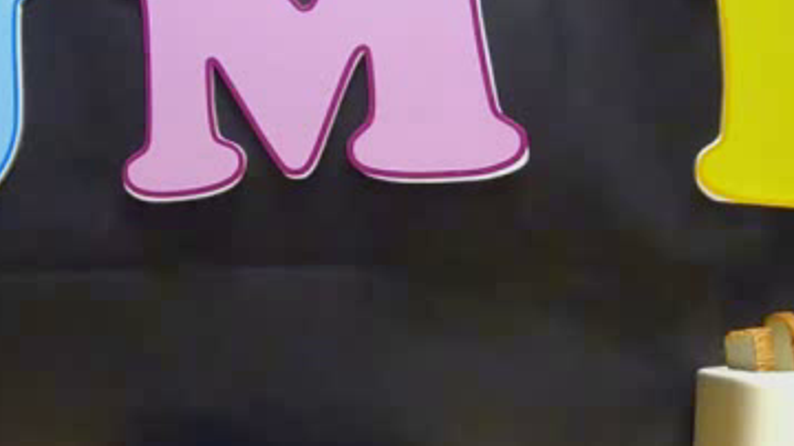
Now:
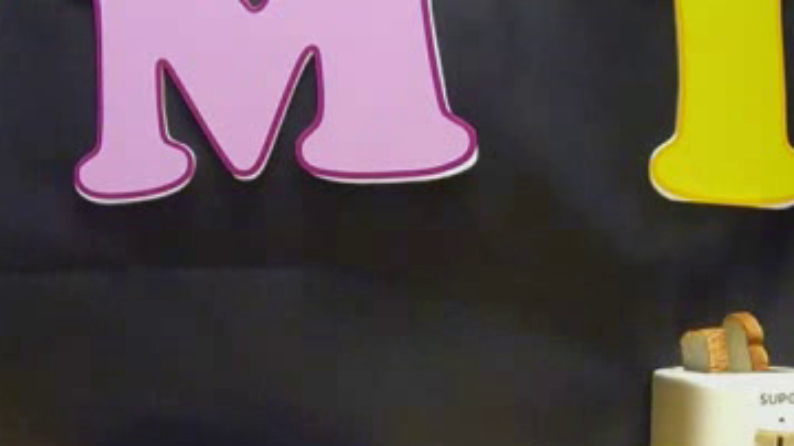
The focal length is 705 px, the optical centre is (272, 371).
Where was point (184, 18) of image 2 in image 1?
[233, 17]
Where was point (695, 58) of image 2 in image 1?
[740, 61]
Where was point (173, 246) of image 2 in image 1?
[222, 244]
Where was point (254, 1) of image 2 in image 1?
[304, 0]
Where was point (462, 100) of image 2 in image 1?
[512, 101]
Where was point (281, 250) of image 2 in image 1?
[331, 249]
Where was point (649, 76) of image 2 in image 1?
[695, 78]
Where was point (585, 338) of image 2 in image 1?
[632, 338]
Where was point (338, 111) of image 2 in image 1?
[389, 111]
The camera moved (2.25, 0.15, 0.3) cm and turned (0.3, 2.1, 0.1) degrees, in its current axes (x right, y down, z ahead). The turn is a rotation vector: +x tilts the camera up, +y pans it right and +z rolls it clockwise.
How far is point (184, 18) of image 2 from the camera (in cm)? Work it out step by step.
Match in image 1: (233, 17)
Lens distortion: too large to triangulate
Estimated depth ≈ 57.8 cm
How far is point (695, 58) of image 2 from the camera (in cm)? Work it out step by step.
Match in image 1: (740, 61)
Lens distortion: too large to triangulate
Estimated depth ≈ 44.7 cm
